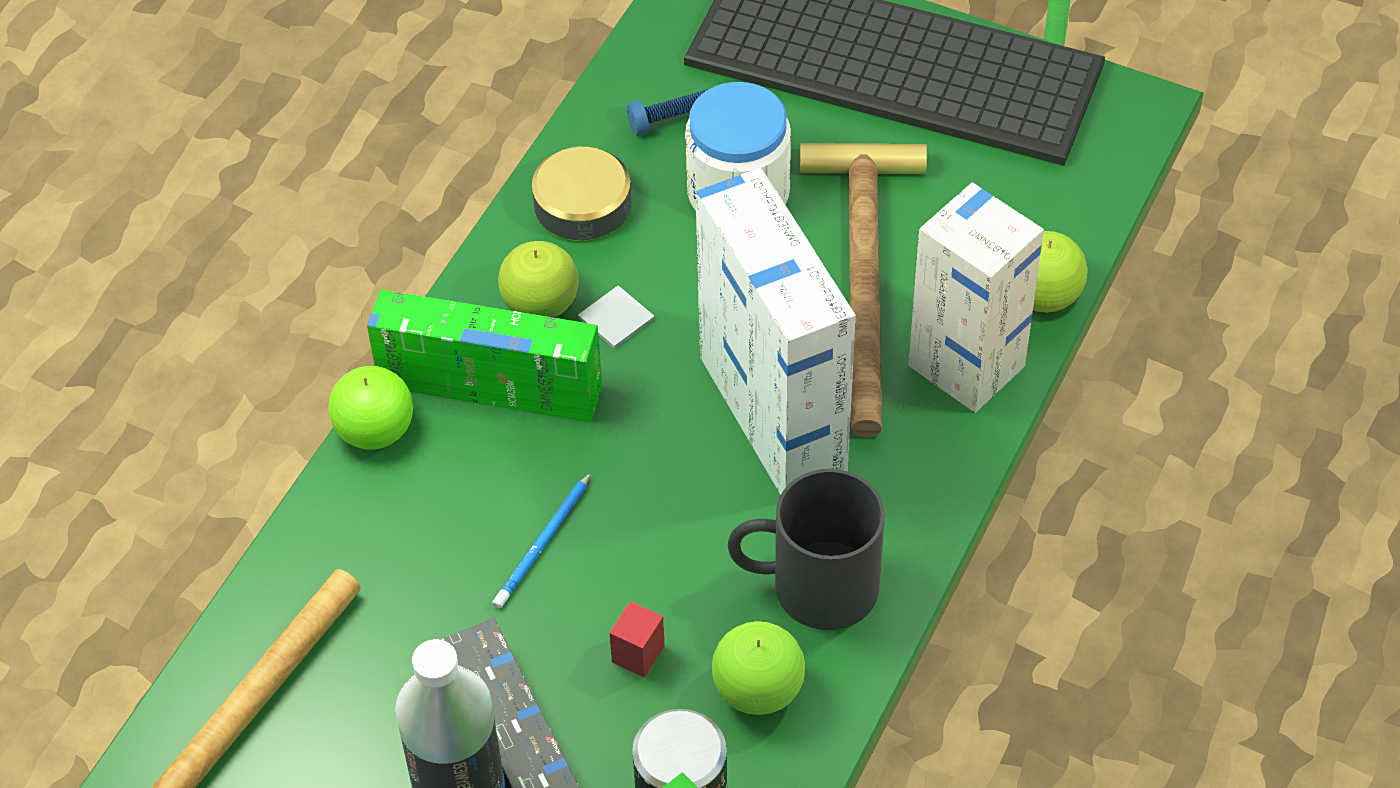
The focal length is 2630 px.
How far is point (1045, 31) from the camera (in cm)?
340.4
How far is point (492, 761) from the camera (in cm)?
186.8
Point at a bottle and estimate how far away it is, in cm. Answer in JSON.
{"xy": [447, 723], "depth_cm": 180.4}
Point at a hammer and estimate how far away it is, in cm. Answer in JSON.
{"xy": [864, 255], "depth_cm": 222.7}
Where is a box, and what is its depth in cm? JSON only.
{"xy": [974, 296], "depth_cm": 204.9}
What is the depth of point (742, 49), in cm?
238.3
